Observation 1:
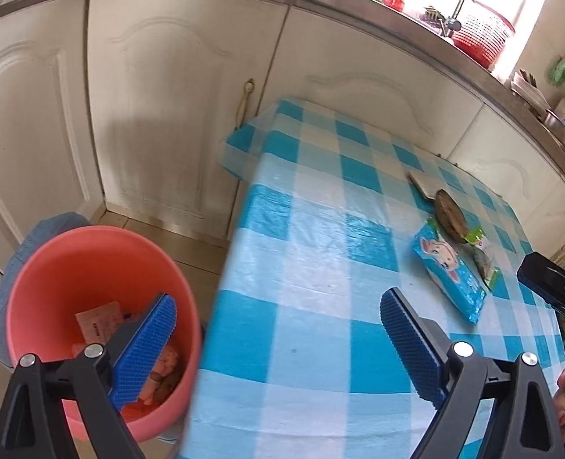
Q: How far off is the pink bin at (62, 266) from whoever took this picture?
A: 233 millimeters
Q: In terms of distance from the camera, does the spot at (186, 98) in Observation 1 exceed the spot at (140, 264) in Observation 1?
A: Yes
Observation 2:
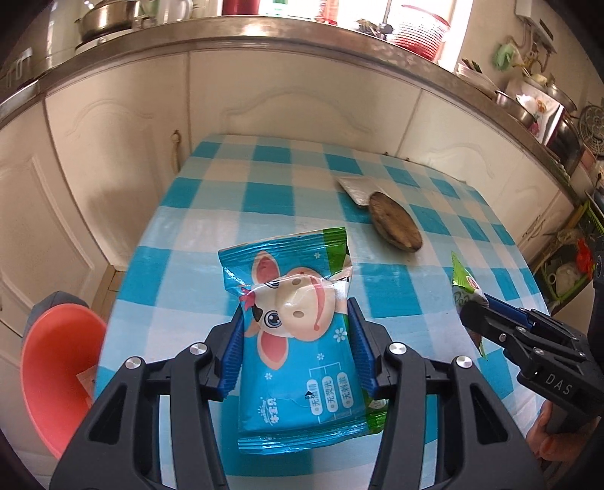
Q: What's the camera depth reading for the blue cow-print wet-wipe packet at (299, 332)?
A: 104 millimeters
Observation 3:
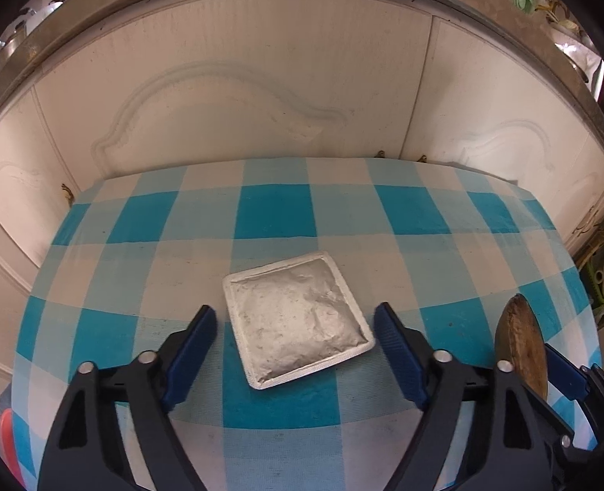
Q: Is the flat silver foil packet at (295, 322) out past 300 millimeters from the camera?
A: No
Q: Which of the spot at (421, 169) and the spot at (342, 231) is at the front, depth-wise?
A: The spot at (342, 231)
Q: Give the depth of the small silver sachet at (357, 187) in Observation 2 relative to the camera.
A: 286 millimeters
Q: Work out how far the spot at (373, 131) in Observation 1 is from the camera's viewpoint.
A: 436 millimeters
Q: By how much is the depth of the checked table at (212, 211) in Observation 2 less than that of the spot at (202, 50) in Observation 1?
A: 162 millimeters
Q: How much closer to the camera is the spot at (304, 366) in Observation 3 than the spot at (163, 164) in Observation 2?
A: 296 millimeters
